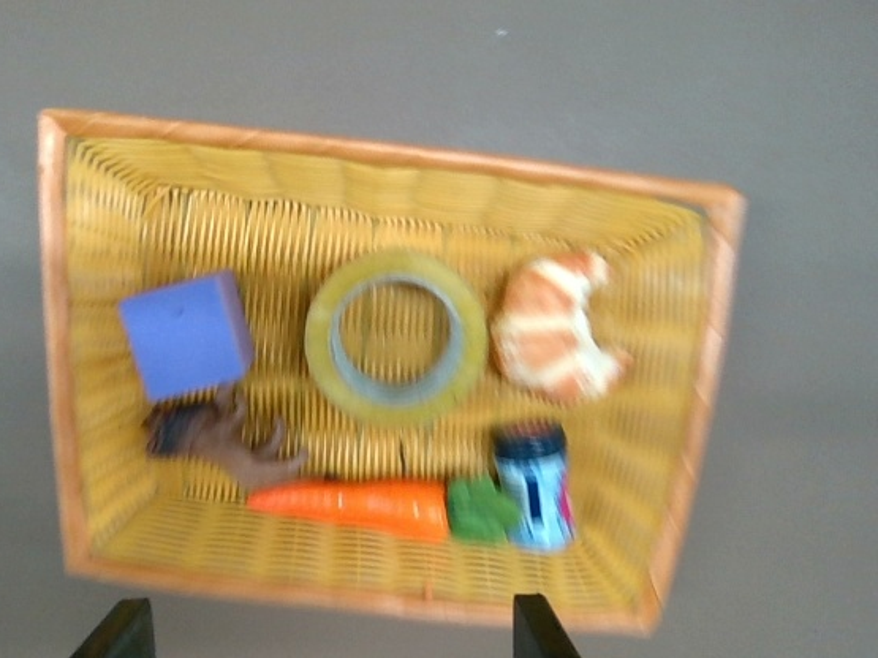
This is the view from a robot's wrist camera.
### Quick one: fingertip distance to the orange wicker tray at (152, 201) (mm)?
319mm

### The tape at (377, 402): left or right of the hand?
right

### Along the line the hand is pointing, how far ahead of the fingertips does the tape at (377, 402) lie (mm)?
232mm

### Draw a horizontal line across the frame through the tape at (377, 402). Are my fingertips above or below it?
below

